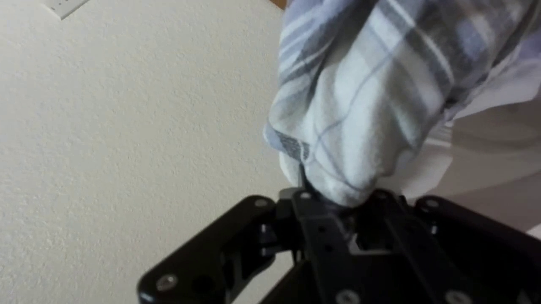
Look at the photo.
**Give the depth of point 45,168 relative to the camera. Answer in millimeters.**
Roughly 556 millimeters.

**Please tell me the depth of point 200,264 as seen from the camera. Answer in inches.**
Roughly 3.5 inches.

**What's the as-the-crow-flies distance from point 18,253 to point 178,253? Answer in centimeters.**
Roughly 60.1 centimeters.

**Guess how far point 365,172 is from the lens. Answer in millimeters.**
Roughly 124 millimeters.

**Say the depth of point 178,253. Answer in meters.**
Roughly 0.093 meters.

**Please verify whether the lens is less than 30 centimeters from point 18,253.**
No.

